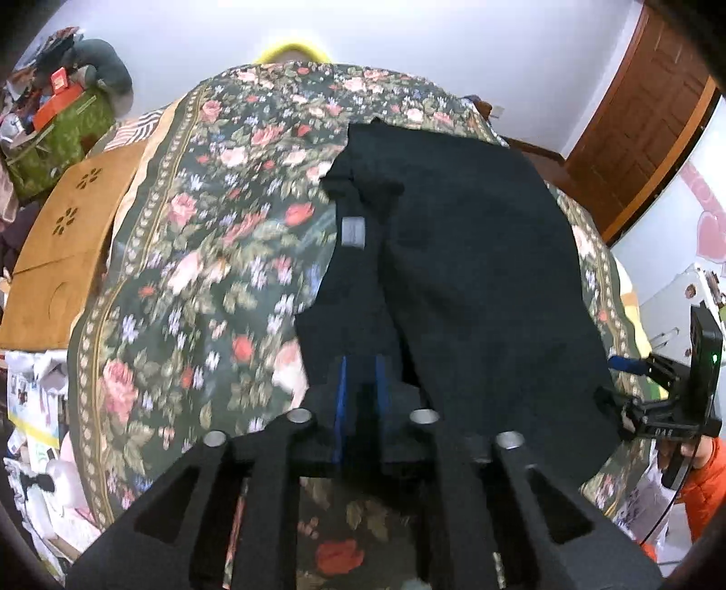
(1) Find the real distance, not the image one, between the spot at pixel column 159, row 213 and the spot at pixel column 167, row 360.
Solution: around 24.2 centimeters
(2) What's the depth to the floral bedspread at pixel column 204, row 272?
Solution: around 23.0 centimeters
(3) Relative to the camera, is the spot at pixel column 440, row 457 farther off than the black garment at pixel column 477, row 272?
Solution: no
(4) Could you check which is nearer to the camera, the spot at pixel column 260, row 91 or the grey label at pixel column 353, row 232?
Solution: the grey label at pixel column 353, row 232
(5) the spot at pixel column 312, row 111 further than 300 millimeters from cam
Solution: yes
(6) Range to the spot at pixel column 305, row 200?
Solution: around 26.4 centimeters
